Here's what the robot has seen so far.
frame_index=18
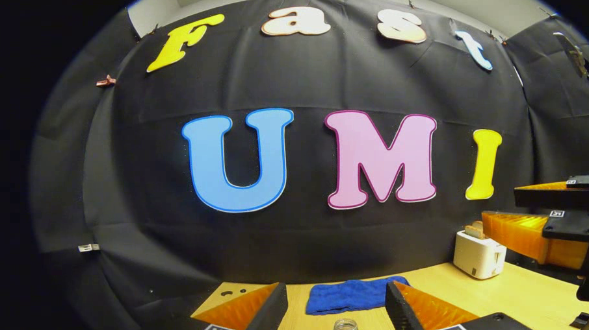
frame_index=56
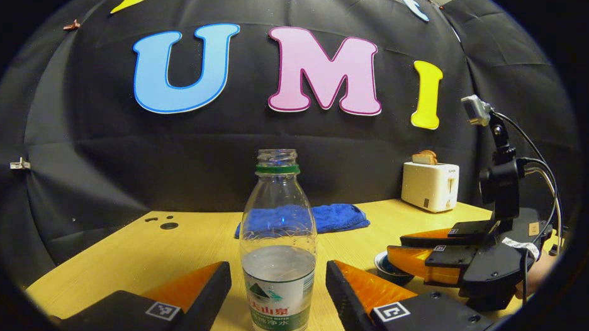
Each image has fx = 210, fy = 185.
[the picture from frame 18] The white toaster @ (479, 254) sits three hundred ninety-two millimetres from the camera.
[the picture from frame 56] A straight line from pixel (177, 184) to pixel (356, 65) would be six hundred fifty-four millimetres long.
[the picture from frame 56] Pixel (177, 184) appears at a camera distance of five hundred millimetres.
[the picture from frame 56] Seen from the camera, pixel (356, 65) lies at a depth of five hundred fourteen millimetres.
